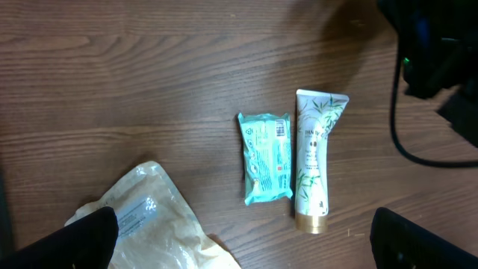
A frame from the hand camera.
Operator: What's your best estimate of how long the green packet is? Measure in millimetres. A rough figure will do. Number only.
Robot: 124
Operator: How wide should I open the fingers to get around the green packet? Measure in millimetres. A rough figure will do. Number only.
Robot: 69
Operator: Looking at this photo, what's the depth of the green packet? Measure in millimetres. A rough figure will do. Number only.
Robot: 346
Operator: I'd like to know the distance between the green packet at (264, 127) and the tube at (321, 105). Measure in millimetres. A rough figure will do. Number only.
Robot: 93
